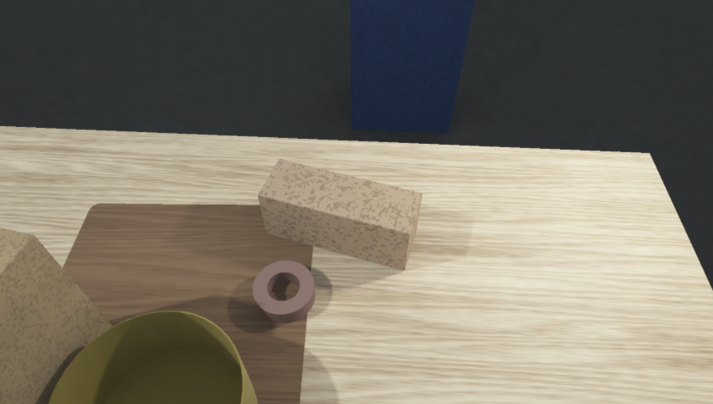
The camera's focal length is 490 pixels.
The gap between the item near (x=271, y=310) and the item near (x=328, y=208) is 1.4 in.
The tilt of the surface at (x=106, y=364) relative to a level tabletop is 90°.
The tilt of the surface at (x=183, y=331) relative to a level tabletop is 90°.
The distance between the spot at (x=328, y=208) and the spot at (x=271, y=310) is 4.3 in.
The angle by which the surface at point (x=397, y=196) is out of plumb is 90°.
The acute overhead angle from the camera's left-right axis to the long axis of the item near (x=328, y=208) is 18°.
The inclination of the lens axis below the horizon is 50°.
